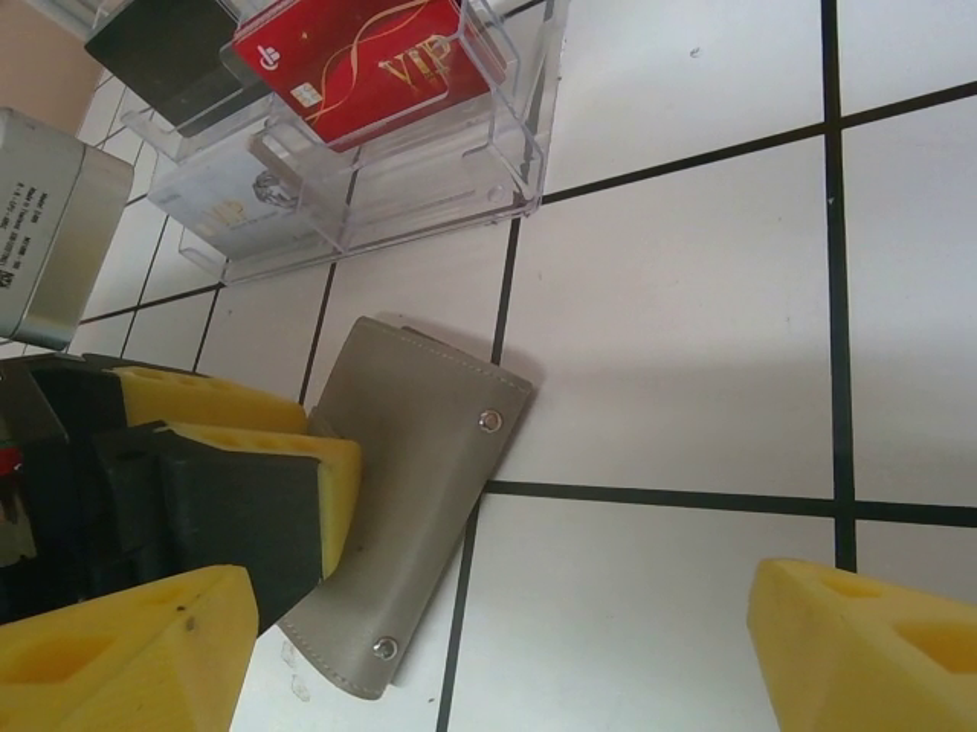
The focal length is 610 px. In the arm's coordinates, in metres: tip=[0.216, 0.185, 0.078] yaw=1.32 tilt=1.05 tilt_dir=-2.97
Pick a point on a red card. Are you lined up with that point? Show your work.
Red card: pixel (364, 67)
Where the gripper would land if it went straight down: (667, 615)
Gap right in the image ≈ -0.061 m
Gap up in the image ≈ 0.177 m
Image right, in the arm's axes = (cos(yaw), sin(yaw)) = (cos(1.32), sin(1.32)) = (0.248, 0.969)
Image up, in the arm's axes = (-sin(yaw), cos(yaw)) = (-0.969, 0.248)
Move = gap right × image right + gap up × image up = -0.061 × (0.248, 0.969) + 0.177 × (-0.969, 0.248) = (-0.187, -0.015) m
Goal = tip + move = (0.216, 0.185) + (-0.187, -0.015) = (0.029, 0.170) m
Distance to move = √((-0.187)² + (-0.015)²) = 0.188 m
Lined up (within 0.02 m)? 0.188 ≥ 0.02, so no
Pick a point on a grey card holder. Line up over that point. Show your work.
Grey card holder: pixel (432, 412)
Where the gripper would land if it went straight down: (667, 615)
Gap right in the image ≈ -0.061 m
Gap up in the image ≈ 0.062 m
Image right, in the arm's axes = (cos(yaw), sin(yaw)) = (cos(1.32), sin(1.32)) = (0.248, 0.969)
Image up, in the arm's axes = (-sin(yaw), cos(yaw)) = (-0.969, 0.248)
Move = gap right × image right + gap up × image up = -0.061 × (0.248, 0.969) + 0.062 × (-0.969, 0.248) = (-0.075, -0.044) m
Goal = tip + move = (0.216, 0.185) + (-0.075, -0.044) = (0.141, 0.141) m
Distance to move = √((-0.075)² + (-0.044)²) = 0.087 m
Lined up before the move (within 0.02 m)? 0.087 ≥ 0.02, so no
